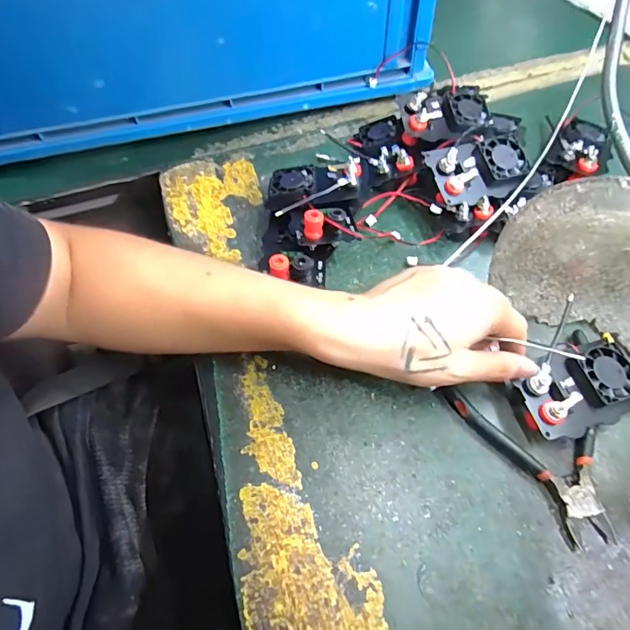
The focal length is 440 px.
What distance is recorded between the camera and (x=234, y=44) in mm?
504

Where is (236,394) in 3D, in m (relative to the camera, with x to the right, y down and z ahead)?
(-0.060, 0.061, 0.336)

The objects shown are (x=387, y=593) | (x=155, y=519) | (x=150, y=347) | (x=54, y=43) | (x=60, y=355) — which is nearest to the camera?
(x=387, y=593)

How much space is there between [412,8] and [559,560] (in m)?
0.473

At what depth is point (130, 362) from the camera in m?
0.399

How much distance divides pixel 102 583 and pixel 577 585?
32.8 centimetres

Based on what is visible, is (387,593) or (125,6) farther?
(125,6)

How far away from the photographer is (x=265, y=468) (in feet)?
1.013

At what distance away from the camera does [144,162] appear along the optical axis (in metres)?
0.465

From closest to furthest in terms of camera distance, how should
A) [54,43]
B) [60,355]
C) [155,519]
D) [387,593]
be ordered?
[387,593], [155,519], [60,355], [54,43]

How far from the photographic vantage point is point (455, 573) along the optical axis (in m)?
0.275

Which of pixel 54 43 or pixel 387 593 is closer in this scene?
pixel 387 593

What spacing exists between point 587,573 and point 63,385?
39.4cm

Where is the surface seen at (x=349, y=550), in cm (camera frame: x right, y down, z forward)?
(2.2, 15.3, 28.3)

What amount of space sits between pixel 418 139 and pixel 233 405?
292 millimetres

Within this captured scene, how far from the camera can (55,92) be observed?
487 millimetres

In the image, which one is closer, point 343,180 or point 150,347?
point 150,347

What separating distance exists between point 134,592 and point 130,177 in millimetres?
382

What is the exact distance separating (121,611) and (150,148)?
43.1 cm

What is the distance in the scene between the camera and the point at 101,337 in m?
0.319

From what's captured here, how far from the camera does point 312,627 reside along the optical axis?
0.263 metres

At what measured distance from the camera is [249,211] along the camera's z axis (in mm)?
424

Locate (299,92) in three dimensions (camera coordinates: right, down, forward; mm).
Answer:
(-17, -234, 461)
